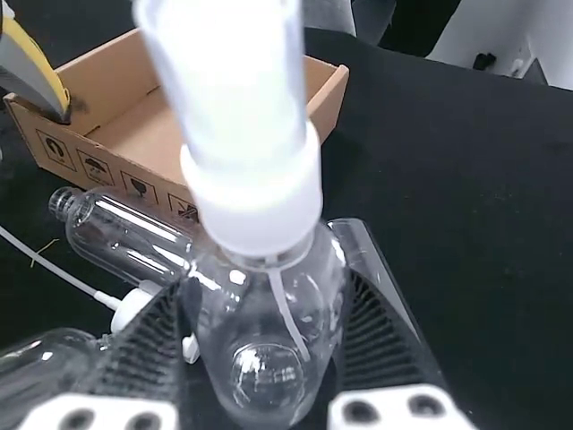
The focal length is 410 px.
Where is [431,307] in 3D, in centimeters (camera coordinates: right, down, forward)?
(7.9, 5.1, 21.3)

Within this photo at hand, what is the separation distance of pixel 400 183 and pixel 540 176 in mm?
100

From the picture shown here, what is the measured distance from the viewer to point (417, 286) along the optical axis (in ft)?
0.724

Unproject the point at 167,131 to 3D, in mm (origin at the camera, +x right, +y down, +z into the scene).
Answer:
(-78, -54, 281)

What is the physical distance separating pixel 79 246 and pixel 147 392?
0.134 m

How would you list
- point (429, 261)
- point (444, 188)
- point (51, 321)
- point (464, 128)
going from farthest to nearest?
point (464, 128), point (444, 188), point (429, 261), point (51, 321)

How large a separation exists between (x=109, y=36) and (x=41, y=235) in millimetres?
199

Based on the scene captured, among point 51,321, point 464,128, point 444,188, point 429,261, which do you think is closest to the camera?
point 51,321

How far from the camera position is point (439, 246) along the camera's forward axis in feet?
0.780

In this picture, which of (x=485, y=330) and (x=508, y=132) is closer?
(x=485, y=330)

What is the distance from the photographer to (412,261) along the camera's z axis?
0.230 m

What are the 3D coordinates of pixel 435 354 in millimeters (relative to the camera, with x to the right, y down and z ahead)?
(75, 70, 198)

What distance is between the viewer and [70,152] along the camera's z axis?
226 mm

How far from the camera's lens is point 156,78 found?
31.2cm

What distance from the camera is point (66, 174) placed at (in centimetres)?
24.4

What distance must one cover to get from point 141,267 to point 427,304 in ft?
0.477

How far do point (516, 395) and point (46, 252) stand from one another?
24.4 cm

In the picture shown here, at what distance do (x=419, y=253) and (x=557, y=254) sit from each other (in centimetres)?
8.3

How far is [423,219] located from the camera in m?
0.249

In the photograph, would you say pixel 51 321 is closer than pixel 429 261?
Yes

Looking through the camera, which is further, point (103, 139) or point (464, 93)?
point (464, 93)

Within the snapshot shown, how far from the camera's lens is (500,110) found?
0.319m

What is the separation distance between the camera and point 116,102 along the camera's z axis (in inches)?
11.29
